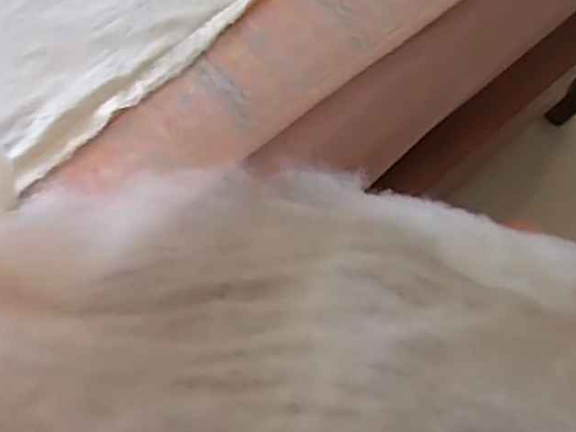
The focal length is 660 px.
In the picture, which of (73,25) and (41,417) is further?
(73,25)

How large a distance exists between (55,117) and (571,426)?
369 millimetres

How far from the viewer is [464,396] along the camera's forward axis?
414 mm

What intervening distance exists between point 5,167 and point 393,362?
25.6 centimetres

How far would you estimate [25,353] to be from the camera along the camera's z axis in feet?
1.116

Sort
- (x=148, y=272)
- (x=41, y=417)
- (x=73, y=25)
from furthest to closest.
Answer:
(x=73, y=25)
(x=148, y=272)
(x=41, y=417)

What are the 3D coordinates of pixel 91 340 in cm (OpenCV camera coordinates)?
(-11.6, 7.3, 37.7)

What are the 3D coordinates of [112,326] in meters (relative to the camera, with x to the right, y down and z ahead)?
(-0.105, 0.066, 0.385)

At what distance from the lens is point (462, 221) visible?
0.423 m

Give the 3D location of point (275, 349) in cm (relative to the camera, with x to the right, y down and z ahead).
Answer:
(-0.9, 8.3, 40.4)

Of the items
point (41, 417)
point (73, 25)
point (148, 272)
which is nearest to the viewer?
point (41, 417)

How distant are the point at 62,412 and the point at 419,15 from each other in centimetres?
34.7

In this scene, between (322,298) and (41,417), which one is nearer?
(41,417)

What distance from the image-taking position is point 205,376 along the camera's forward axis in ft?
1.323

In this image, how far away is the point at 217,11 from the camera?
17.23 inches

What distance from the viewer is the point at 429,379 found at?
411 millimetres

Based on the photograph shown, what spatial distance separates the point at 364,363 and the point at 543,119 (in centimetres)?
77.1

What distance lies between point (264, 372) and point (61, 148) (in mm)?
185

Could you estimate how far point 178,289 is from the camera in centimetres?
40.1

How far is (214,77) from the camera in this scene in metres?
0.425

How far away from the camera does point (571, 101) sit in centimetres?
100.1

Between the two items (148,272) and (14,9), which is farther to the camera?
(14,9)

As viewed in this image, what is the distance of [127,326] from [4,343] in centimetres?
7.7
